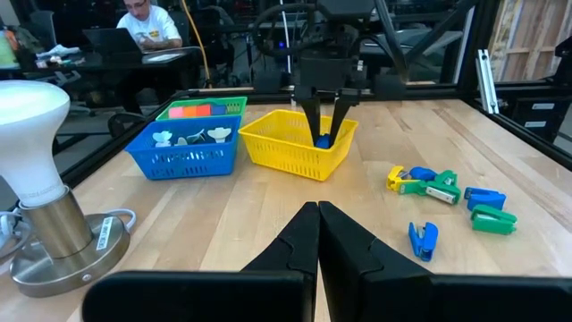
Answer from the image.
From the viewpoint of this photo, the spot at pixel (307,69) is 33.0 centimetres away.
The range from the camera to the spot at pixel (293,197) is 37.2 centimetres.
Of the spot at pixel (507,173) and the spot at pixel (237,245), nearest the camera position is the spot at pixel (237,245).
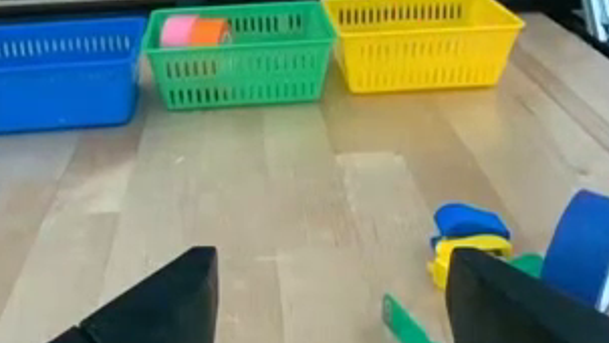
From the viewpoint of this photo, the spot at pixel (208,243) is 37.1 centimetres away.
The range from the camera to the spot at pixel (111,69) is 47.3 centimetres.
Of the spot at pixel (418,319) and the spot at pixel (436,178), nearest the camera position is the spot at pixel (418,319).
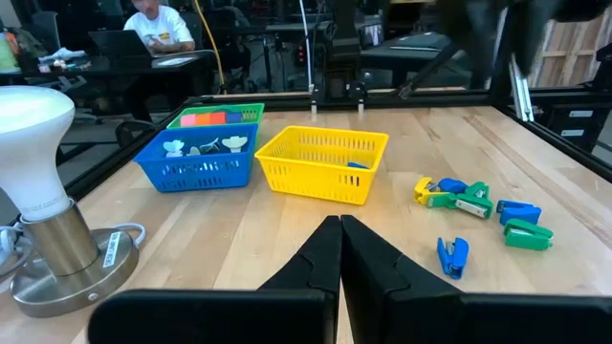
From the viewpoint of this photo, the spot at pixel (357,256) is 7.7 centimetres away.
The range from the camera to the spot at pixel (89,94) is 246.0 centimetres.
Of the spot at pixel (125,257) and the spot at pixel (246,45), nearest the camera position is the spot at pixel (125,257).
